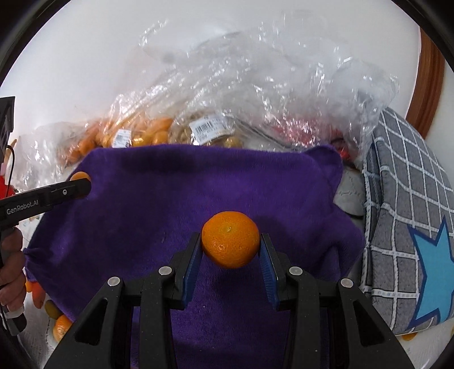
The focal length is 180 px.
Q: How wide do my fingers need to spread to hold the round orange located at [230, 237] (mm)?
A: Somewhere near 37 millimeters.
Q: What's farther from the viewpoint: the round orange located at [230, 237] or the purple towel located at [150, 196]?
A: That would be the purple towel.
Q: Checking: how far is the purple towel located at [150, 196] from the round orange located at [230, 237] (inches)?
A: ~5 inches
